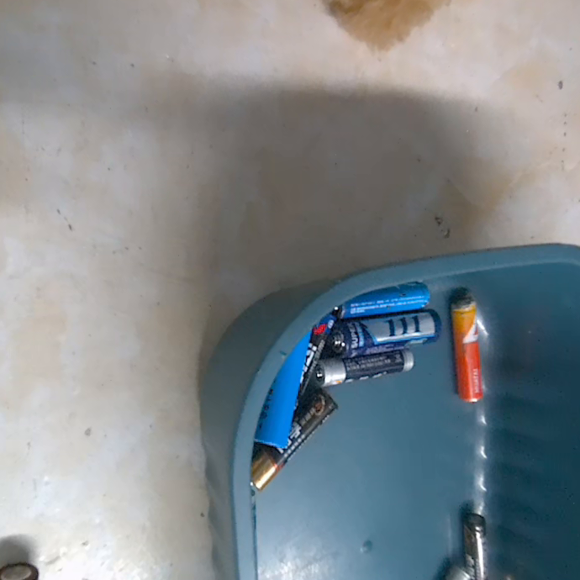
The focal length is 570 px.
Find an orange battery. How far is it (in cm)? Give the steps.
Position in the image: (461, 312)
Opposite edges: (461, 296), (471, 402)
Size in the image = sqrt((471 - 461)^2 + (402 - 296)^2) = 106 px
Actual size ≈ 4.5 cm
Distance from the camera = focal length * actual size / size in the image = 570 * 4.5 / 106 = 24.2 cm
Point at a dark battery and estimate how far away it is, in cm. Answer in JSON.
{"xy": [18, 578], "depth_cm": 18.1}
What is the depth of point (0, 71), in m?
0.165
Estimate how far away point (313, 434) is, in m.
0.227
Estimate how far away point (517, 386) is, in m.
0.249
